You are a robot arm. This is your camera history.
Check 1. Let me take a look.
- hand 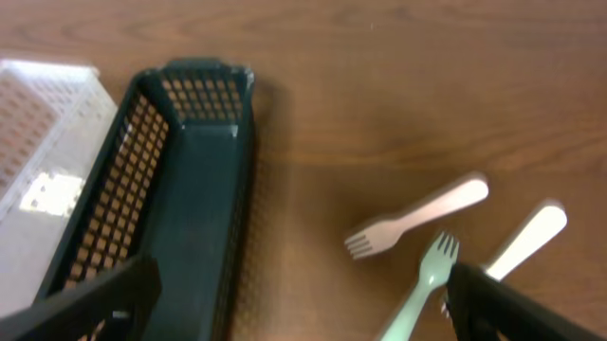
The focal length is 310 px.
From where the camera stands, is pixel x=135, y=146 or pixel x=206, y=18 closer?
Pixel x=135, y=146
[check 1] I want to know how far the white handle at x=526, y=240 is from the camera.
28.8 cm
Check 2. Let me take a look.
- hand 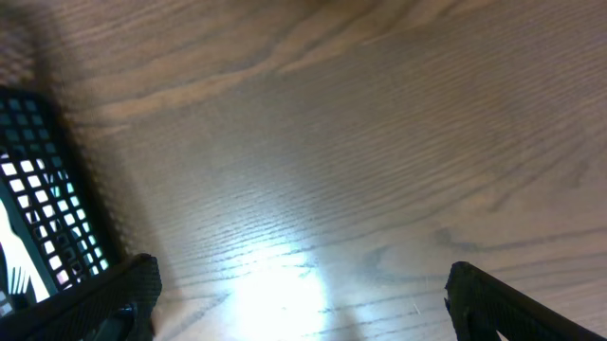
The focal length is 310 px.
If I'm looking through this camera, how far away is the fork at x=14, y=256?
28.6 cm
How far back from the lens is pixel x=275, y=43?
26.1 cm
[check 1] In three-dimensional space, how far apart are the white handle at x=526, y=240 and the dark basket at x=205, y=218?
31.7 cm
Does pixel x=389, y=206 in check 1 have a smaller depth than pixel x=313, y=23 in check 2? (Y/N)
N
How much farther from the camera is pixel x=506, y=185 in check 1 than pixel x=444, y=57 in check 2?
5.6 cm
